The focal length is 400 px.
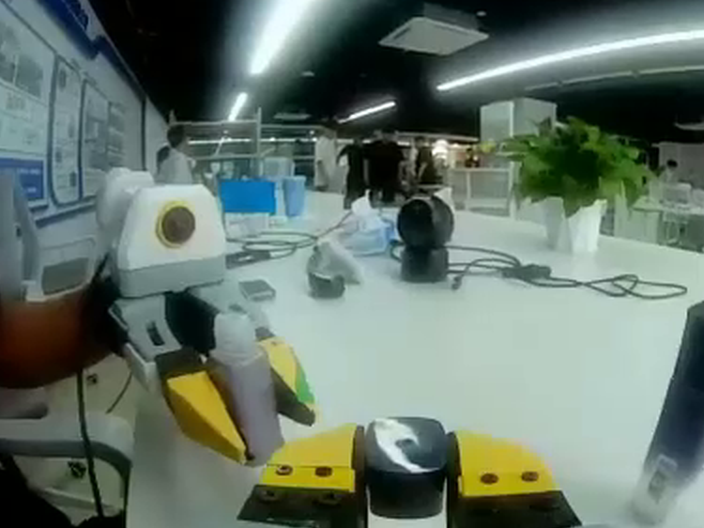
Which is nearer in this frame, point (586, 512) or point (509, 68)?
point (586, 512)

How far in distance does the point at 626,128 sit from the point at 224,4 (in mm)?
5390

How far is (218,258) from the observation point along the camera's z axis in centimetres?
25.1

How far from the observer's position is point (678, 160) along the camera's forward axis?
4115mm

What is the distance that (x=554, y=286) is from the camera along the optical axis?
568mm

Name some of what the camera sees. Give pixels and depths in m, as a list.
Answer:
- tall dark tube [691,393]: 0.119 m
- table [515,359]: 0.353 m

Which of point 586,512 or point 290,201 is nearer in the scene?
point 586,512

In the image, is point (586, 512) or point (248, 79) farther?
point (248, 79)

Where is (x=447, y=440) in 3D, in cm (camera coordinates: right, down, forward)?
(2.4, 4.8, 9.8)

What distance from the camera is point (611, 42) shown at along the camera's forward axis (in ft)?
9.519

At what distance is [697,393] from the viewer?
0.117 metres

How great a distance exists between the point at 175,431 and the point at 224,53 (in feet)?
16.929

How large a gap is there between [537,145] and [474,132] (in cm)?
479.2

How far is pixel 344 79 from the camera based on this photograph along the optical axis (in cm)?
521.2

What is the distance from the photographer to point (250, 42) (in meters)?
4.059

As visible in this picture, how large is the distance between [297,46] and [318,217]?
376.9 cm

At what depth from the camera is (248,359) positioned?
16.2 cm

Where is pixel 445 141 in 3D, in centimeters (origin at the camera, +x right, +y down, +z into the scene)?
(124.5, -165.4, 506.9)
